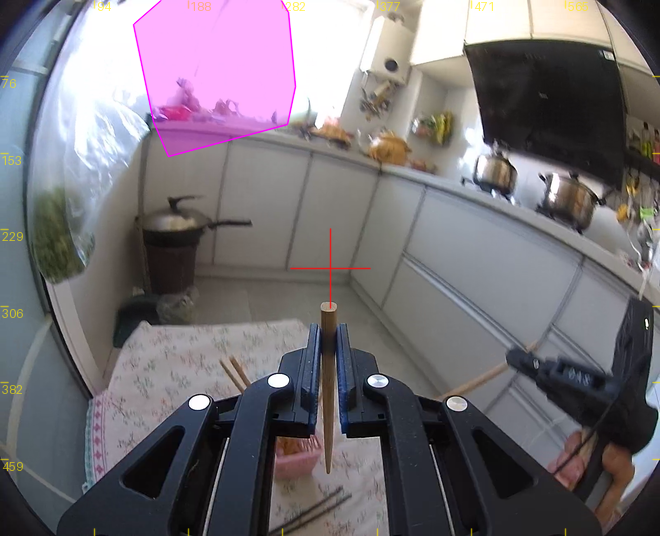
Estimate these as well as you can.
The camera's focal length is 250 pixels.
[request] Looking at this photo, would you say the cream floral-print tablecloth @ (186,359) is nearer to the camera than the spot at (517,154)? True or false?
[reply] true
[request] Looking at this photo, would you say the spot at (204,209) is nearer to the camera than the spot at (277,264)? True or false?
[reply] true
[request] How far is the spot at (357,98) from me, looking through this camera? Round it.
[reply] 1.6m
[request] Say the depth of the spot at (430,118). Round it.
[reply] 1.4m
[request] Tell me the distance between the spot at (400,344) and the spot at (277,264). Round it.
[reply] 0.8m
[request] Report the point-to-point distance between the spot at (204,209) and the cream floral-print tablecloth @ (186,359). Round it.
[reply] 0.8m
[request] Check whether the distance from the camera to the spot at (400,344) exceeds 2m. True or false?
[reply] false
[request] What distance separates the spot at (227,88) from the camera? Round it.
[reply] 1.3m
